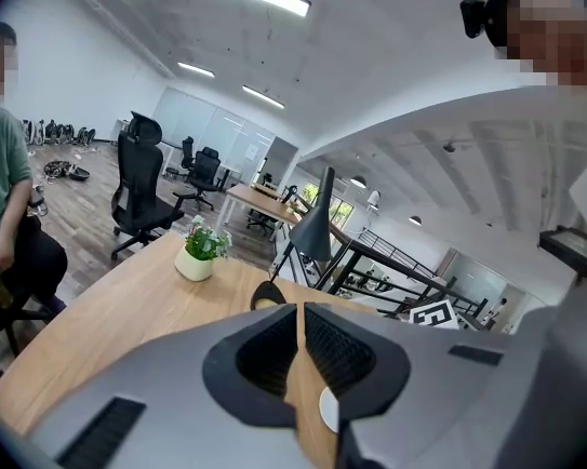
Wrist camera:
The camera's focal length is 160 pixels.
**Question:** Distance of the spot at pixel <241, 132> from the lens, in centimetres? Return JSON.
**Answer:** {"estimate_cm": 431.7}

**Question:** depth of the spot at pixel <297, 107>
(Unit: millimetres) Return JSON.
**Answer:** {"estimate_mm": 4005}

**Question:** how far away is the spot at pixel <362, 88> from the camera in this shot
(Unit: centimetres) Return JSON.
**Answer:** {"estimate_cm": 220.0}

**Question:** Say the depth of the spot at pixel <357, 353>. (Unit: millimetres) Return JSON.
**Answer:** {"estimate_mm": 61}

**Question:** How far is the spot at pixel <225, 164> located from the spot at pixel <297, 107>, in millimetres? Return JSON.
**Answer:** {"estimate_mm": 2796}

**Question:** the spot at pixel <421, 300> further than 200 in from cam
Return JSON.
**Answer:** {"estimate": false}

